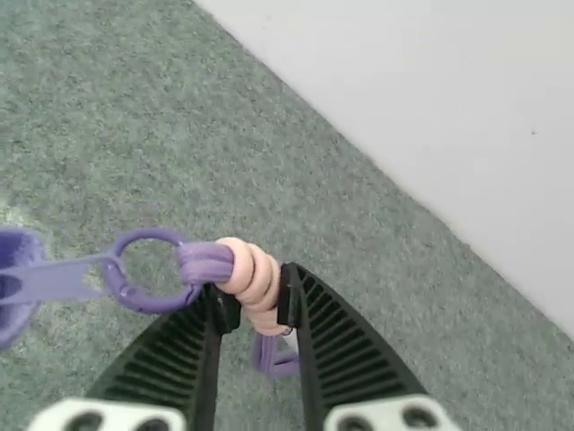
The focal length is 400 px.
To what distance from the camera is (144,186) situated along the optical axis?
291 millimetres

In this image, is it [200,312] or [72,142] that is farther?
[72,142]

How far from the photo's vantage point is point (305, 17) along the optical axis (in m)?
0.34

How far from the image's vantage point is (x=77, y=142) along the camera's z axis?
0.28 metres

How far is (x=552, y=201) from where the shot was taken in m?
0.36

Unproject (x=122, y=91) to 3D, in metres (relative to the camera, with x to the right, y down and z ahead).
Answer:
(-0.136, -0.097, 0.316)

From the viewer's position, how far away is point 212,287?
10.9 centimetres

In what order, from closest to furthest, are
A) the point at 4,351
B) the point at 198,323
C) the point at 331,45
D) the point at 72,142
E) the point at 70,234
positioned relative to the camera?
the point at 198,323 → the point at 4,351 → the point at 70,234 → the point at 72,142 → the point at 331,45

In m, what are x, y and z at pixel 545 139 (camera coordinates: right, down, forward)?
(0.201, -0.062, 0.328)

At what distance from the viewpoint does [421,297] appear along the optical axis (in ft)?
1.23

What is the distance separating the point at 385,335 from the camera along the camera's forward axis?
33.7cm

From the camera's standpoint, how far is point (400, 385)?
82 mm

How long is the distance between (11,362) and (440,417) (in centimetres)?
23.0

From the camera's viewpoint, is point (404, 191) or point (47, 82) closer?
point (47, 82)

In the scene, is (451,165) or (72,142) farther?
(451,165)

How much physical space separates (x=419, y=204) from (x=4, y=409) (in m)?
0.37

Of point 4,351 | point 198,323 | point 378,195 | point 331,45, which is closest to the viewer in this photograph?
point 198,323

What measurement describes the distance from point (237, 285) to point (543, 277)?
0.42 metres

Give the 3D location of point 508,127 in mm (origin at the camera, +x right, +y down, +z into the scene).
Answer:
(174, -73, 334)

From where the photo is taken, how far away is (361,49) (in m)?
0.34

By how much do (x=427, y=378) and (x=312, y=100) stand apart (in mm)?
270

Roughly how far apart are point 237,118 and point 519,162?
0.25m

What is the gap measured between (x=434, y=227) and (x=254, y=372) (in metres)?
0.25
